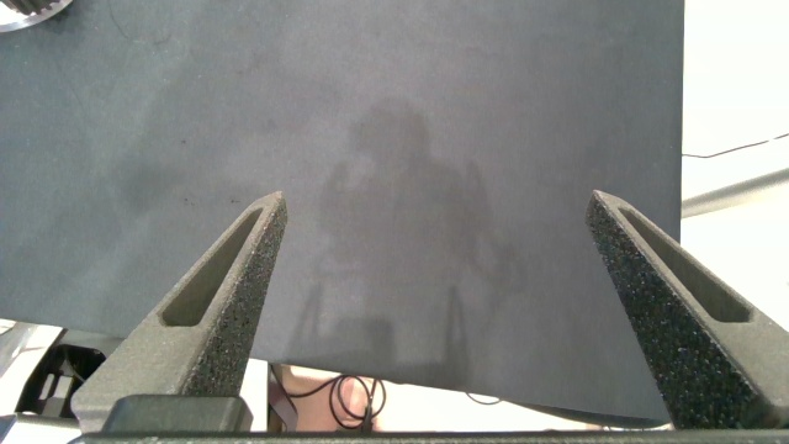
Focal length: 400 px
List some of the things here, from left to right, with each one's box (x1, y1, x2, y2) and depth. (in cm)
black plastic part: [102, 395, 253, 434]; 6.0 cm
black plastic part: [587, 191, 789, 429]; 7.3 cm

